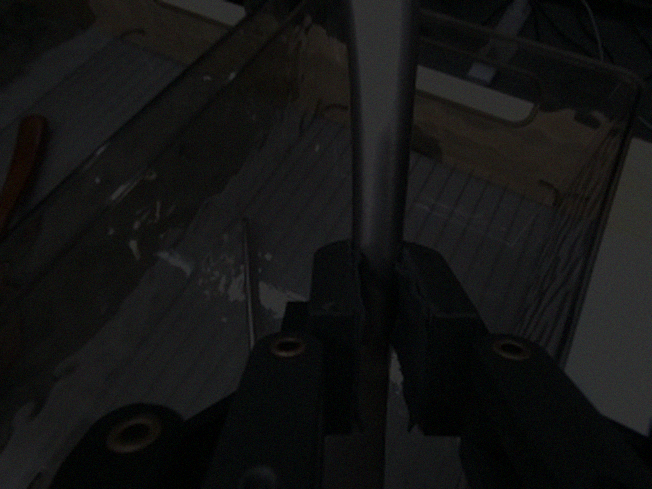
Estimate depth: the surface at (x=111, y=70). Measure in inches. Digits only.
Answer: 12.0
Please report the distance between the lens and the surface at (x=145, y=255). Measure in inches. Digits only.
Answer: 7.7
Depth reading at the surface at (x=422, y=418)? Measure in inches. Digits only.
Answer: 2.9
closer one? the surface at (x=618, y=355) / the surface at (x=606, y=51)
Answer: surface at (x=618, y=355)
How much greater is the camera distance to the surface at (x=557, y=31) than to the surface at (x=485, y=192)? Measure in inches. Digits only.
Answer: 45.2
